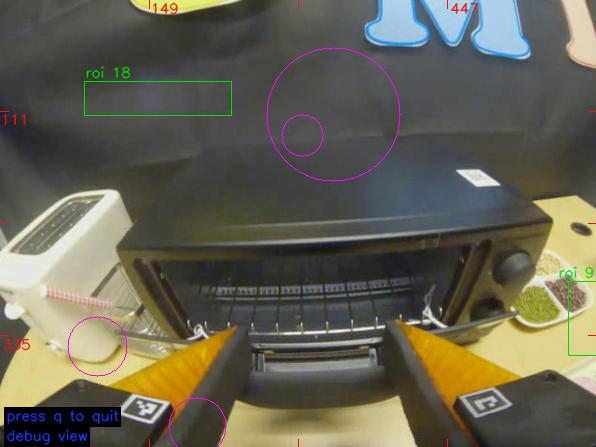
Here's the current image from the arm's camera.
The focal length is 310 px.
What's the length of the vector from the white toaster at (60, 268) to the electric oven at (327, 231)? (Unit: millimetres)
261
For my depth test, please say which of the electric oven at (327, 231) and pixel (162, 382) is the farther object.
electric oven at (327, 231)
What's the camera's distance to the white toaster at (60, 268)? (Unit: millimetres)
225
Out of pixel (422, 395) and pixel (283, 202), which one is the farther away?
pixel (283, 202)
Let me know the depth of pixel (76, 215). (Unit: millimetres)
298
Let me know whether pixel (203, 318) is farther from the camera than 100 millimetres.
Yep
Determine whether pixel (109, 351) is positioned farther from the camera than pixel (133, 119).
Nope
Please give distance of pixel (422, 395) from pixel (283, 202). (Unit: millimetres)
177
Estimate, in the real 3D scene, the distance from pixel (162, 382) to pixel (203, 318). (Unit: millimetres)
221
